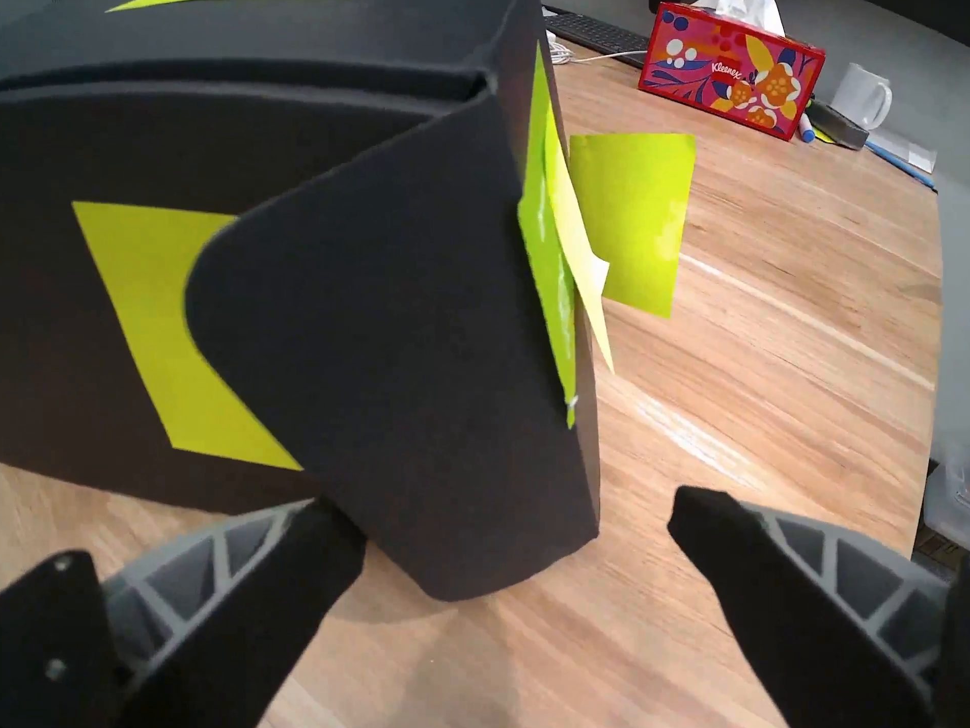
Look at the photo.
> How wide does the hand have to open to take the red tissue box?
4.6 inches or so.
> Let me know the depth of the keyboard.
I'd estimate 34.4 inches.
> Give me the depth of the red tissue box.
The depth is 24.1 inches.
